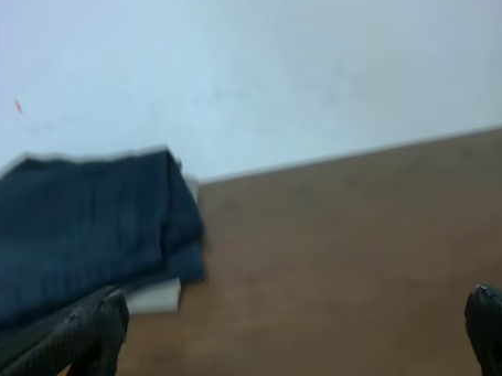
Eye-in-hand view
Determine if the end effector, advanced 20 in along its pointing direction, would still be short of the dark garment @ column 71, row 227. no
Horizontally speaking, is the dark garment @ column 71, row 227 right of the tool tip? no
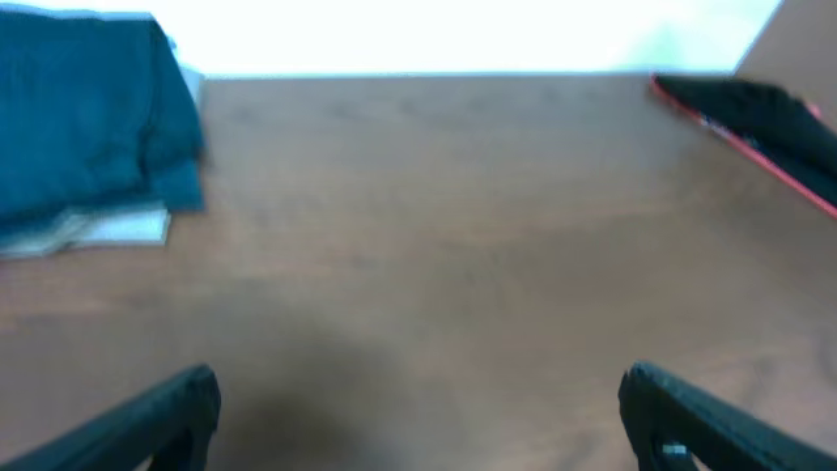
Determine if the end effector, advanced 4 in along its pointing direction, would still be short of the dark garment @ column 102, row 141. yes
Horizontally speaking, is the dark garment @ column 102, row 141 right of the tool tip? no
